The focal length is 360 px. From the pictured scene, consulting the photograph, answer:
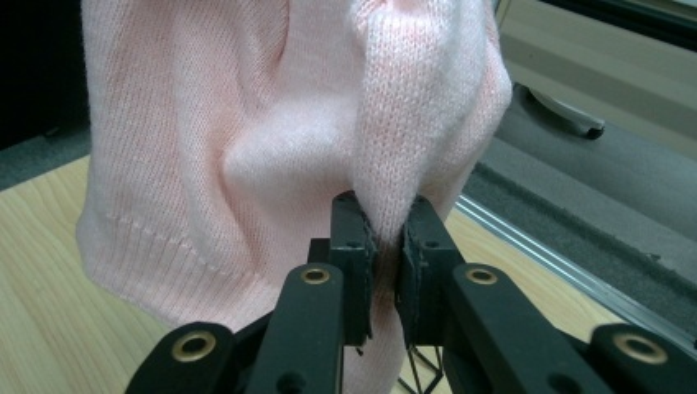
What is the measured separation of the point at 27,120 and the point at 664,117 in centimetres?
199.1

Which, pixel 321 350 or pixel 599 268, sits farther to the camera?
pixel 599 268

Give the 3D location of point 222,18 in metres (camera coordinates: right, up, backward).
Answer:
(-0.047, 0.068, -0.135)

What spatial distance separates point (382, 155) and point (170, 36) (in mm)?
102

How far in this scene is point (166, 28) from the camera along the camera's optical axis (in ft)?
0.436

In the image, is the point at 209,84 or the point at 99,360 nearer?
the point at 209,84

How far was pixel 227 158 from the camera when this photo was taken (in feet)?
0.512

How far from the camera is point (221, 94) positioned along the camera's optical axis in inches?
5.85

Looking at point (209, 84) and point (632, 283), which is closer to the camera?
point (209, 84)

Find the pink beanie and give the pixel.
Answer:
(272, 123)

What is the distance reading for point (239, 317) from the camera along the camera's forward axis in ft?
0.571

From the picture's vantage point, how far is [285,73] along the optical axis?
14.0 centimetres

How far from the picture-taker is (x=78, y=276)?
1.191 ft

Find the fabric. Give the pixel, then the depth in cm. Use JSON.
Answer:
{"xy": [387, 238], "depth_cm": 9.5}

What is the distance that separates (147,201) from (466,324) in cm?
15.7

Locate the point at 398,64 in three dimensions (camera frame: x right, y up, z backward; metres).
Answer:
(0.012, 0.031, -0.085)

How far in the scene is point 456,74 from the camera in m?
0.092

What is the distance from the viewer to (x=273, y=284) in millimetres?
173

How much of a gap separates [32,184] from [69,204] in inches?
2.54
